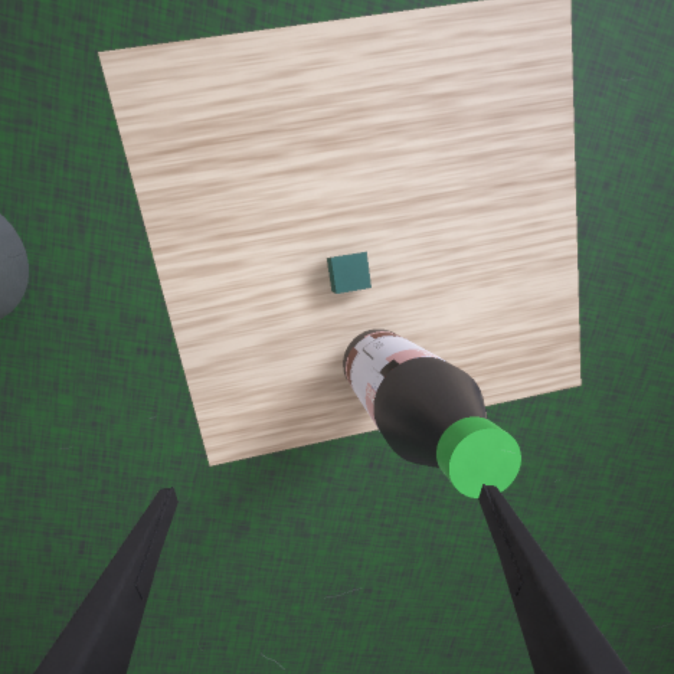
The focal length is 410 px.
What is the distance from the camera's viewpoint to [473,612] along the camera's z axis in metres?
0.393

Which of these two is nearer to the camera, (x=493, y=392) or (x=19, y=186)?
(x=19, y=186)

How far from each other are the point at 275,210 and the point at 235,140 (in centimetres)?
5.3

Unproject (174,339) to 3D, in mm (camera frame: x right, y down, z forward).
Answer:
(-123, 2, 309)

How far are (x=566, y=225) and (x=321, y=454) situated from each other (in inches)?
10.71

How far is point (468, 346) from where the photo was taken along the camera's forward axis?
1.131ft

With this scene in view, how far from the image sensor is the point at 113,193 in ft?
0.944

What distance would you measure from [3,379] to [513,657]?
53.5 cm

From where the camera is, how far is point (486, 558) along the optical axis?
0.384 metres

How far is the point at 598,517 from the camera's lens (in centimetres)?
39.5

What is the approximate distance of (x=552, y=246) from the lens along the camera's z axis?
0.341 m

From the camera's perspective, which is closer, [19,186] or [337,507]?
[19,186]

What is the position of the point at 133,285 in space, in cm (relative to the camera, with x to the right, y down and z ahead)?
(-14.9, -3.7, 29.9)

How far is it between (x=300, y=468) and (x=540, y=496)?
0.749 feet

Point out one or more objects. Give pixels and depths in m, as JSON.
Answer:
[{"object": "bottle", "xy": [429, 411], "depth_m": 0.186}, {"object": "block", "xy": [349, 272], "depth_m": 0.294}]

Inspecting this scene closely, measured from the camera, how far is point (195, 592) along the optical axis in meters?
0.346

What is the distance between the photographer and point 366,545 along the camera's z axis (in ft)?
1.191
